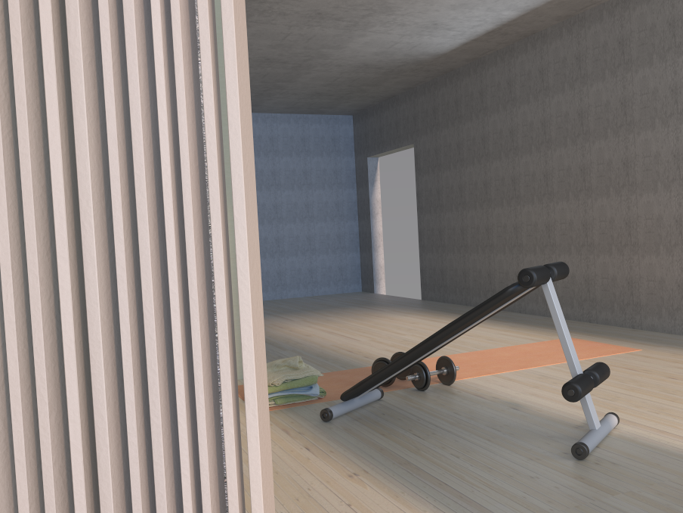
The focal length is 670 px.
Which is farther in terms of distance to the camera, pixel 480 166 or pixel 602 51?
pixel 480 166

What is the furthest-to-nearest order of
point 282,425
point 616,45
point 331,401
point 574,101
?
point 574,101
point 616,45
point 331,401
point 282,425

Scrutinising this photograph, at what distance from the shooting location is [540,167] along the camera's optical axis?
6.52 m

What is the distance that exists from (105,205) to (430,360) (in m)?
4.09

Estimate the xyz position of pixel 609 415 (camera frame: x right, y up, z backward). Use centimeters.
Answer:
(119, -70, -293)

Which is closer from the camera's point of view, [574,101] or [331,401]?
[331,401]

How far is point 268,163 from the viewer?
32.7ft

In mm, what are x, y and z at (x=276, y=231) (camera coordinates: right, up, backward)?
(-964, 366, -10041)

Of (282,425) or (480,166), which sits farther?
(480,166)

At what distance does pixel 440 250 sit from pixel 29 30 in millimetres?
7737

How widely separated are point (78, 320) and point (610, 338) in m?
5.04

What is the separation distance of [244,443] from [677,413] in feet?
6.65

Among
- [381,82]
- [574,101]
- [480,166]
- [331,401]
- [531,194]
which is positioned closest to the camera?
[331,401]

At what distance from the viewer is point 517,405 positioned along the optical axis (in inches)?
134

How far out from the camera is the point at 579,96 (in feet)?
19.6

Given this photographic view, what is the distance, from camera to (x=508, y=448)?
9.09 feet

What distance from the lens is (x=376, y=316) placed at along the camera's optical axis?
7.35 m

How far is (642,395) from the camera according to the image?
347 centimetres

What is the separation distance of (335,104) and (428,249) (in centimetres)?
255

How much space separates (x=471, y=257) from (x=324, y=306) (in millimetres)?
2099

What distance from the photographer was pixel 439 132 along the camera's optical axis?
8.19 m

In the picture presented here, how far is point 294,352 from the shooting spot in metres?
5.39

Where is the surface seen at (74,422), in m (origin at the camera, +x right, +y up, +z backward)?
(-0.30, -0.19, -0.77)
